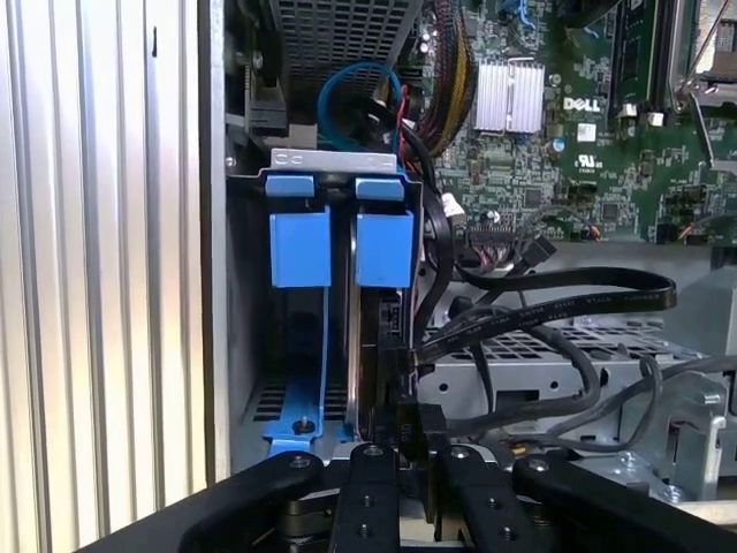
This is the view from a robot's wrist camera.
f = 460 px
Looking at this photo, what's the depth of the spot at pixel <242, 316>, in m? 0.200
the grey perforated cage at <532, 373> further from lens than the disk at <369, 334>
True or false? True
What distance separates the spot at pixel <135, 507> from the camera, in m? 0.316
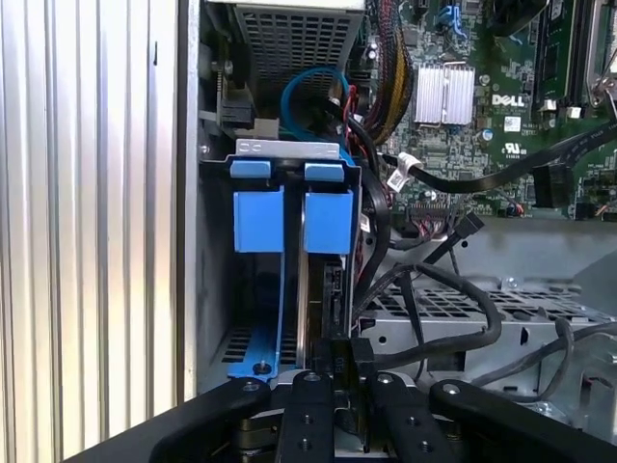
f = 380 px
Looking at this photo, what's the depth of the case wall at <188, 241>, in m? 0.151
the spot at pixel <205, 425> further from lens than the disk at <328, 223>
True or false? False
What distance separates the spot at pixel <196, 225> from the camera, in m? 0.151
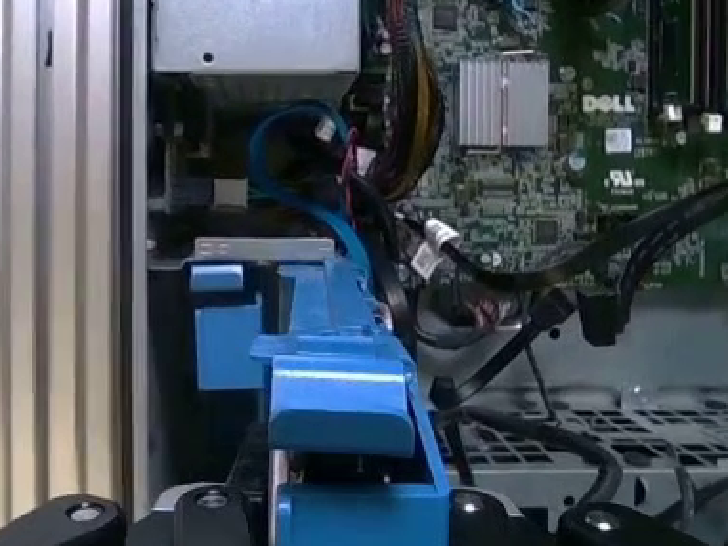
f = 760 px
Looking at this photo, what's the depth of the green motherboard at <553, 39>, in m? 0.376
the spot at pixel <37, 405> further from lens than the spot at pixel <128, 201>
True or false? True
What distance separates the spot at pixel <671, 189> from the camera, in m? 0.393
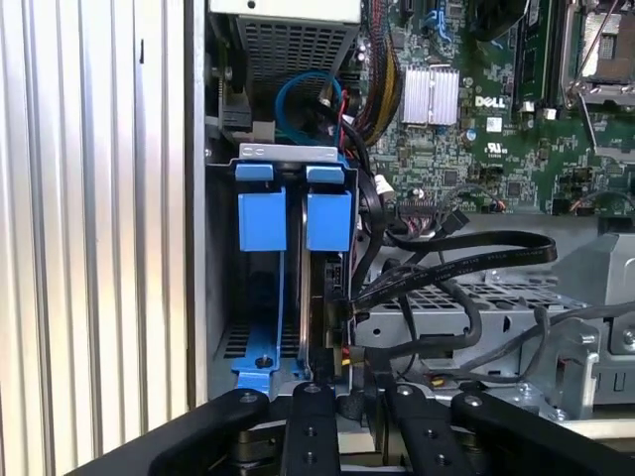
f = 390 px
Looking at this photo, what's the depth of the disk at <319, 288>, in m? 0.188
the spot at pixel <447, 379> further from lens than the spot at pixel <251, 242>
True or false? True
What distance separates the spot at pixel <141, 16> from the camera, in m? 0.302
